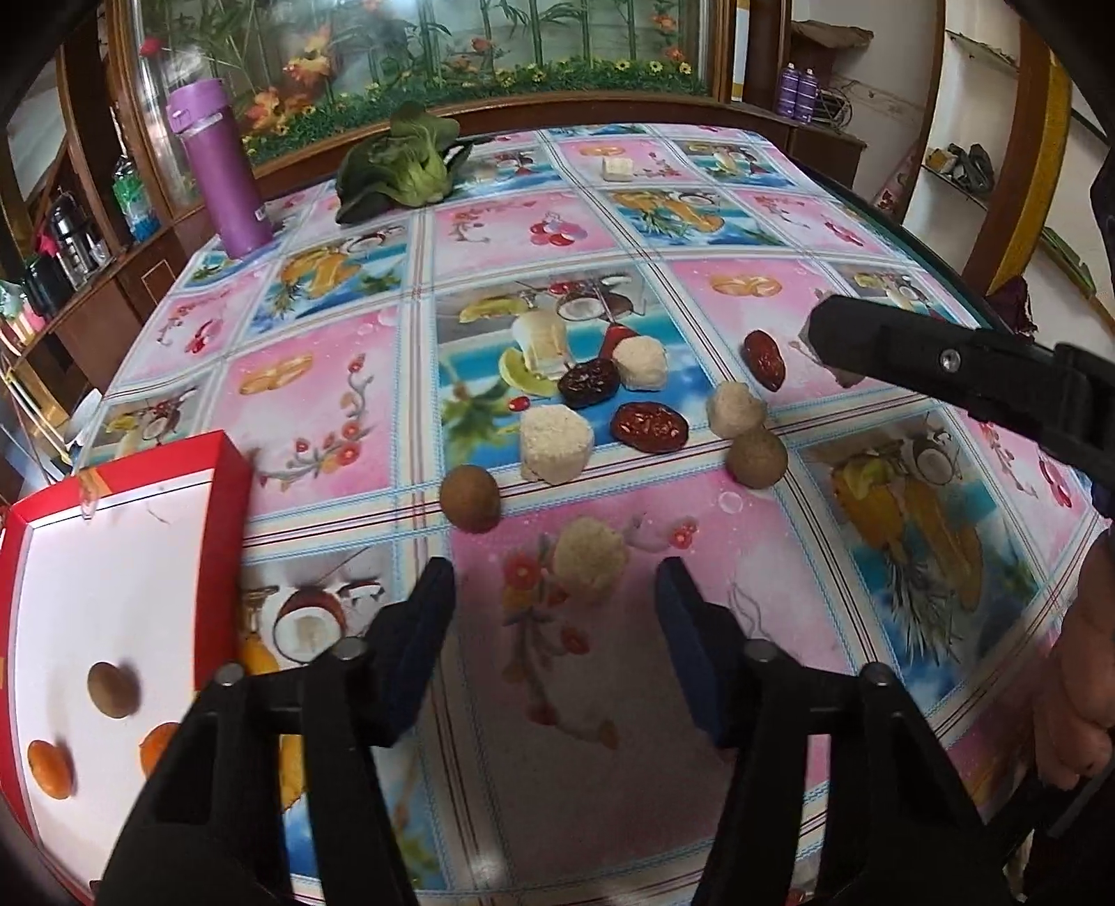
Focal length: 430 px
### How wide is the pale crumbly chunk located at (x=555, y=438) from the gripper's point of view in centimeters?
About 2.6 centimeters across.

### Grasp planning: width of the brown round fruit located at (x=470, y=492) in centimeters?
Something like 2.0 centimeters.

